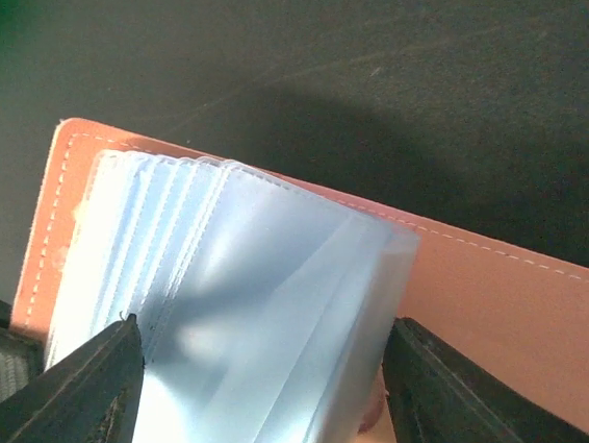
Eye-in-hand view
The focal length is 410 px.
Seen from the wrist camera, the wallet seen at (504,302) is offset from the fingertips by 5.4 centimeters to the right.
